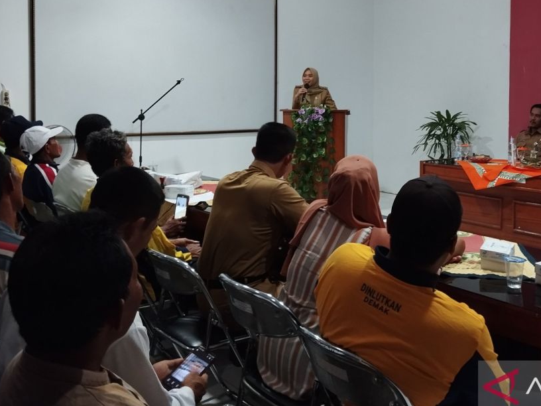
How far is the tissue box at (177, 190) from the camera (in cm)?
383.2
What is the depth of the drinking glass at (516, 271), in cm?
199.9
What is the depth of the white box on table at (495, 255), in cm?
210.9
